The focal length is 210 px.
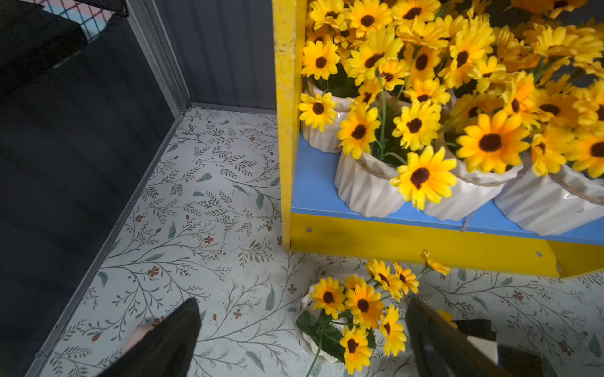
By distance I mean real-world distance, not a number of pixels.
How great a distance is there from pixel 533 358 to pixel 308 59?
28.6cm

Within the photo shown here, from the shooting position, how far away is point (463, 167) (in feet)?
0.662

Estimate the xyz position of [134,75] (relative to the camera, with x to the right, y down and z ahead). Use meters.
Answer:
(-0.355, -0.224, 0.447)

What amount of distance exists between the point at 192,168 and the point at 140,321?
0.876ft

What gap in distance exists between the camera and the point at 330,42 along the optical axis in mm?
203

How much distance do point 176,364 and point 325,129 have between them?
25.3 centimetres

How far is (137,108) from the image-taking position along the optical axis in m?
0.460

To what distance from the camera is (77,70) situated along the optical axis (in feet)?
1.096

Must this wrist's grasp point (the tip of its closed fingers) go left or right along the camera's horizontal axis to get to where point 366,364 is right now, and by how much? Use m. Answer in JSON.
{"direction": "right", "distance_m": 0.059}

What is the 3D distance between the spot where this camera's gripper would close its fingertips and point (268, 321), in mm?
261

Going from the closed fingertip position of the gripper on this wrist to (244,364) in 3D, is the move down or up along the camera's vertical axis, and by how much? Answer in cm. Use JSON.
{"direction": "down", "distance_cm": 17.3}

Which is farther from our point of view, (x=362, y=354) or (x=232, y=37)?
(x=232, y=37)

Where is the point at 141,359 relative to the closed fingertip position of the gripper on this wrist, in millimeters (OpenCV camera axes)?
(-48, -3, -33)

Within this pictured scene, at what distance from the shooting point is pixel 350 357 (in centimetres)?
19.4

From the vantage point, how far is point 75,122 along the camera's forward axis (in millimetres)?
338

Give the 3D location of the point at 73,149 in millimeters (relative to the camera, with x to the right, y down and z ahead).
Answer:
(-366, -58, 337)

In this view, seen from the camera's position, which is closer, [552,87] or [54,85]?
[552,87]

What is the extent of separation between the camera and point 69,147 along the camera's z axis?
0.331 meters

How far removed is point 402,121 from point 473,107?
0.268ft

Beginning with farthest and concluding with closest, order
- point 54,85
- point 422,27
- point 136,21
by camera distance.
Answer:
point 136,21
point 54,85
point 422,27

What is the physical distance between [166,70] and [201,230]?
0.397 metres

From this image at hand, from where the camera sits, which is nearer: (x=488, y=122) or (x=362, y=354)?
(x=488, y=122)

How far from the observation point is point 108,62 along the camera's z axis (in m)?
0.385

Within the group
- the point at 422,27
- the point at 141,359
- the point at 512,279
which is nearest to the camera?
the point at 141,359

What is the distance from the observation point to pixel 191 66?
20.95 inches

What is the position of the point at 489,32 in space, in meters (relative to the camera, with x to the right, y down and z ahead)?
(0.145, -0.113, 0.163)

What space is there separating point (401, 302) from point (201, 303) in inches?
12.32
